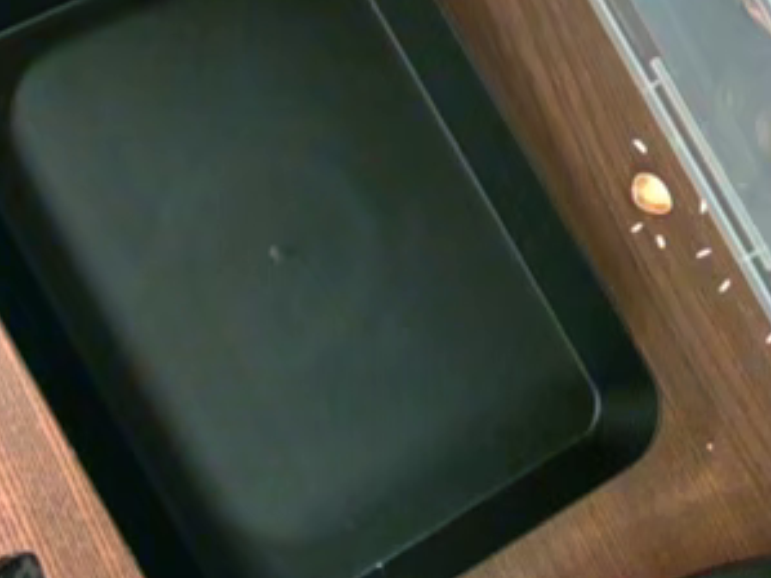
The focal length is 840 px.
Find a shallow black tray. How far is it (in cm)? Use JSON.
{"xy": [277, 261], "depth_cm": 33.0}
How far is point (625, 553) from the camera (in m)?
0.345
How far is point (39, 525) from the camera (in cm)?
30.3
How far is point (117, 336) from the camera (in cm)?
31.6
